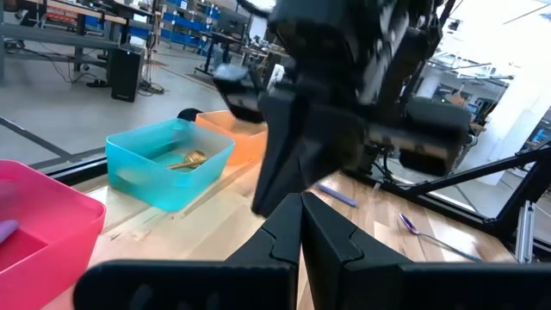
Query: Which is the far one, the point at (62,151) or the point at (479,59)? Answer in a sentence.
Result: The point at (479,59) lies farther out.
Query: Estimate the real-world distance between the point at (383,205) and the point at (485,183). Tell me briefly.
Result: Around 5.29 metres, point to point.
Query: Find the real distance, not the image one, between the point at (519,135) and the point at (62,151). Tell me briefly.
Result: About 5.79 metres.
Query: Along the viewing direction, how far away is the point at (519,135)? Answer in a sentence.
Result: The camera is 4.29 metres from the point at (519,135).
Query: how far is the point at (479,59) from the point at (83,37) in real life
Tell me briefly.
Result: roughly 5.39 metres
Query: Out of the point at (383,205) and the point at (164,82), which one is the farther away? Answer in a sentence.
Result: It's the point at (164,82).
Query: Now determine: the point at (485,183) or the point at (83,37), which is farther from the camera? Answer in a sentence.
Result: My answer is the point at (485,183).
